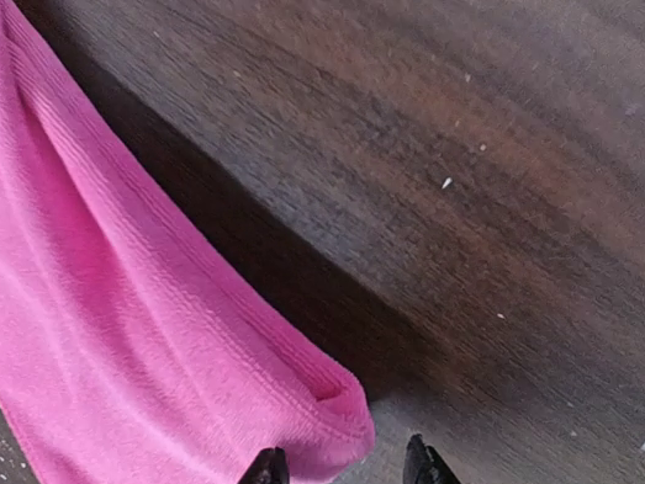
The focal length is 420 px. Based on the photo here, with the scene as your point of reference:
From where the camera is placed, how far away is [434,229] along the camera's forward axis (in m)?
0.104

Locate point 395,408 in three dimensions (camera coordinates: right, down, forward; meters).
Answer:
(0.021, 0.048, 0.113)

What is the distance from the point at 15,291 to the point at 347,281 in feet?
0.421

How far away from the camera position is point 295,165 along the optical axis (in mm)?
112

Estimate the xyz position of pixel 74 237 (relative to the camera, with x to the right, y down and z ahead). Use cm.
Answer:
(-7.9, -0.2, 11.7)

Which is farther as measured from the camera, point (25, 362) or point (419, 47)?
point (25, 362)

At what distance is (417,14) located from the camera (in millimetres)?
98

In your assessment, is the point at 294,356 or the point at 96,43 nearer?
the point at 294,356

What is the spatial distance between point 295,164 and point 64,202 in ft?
0.250

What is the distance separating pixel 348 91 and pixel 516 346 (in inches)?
3.22

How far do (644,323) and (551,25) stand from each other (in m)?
0.086

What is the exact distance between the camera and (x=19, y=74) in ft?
0.378

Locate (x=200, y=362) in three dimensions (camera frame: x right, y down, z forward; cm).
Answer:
(-3.2, 3.1, 10.3)

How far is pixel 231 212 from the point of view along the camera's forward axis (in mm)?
119

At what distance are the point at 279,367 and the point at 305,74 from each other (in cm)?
7.7

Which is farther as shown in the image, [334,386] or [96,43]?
[96,43]

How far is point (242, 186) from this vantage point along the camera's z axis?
11.7 centimetres

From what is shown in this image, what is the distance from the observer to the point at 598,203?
0.301 ft

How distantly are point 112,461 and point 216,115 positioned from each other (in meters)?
0.130

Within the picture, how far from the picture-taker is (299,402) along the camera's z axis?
97 millimetres

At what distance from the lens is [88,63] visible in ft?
0.418
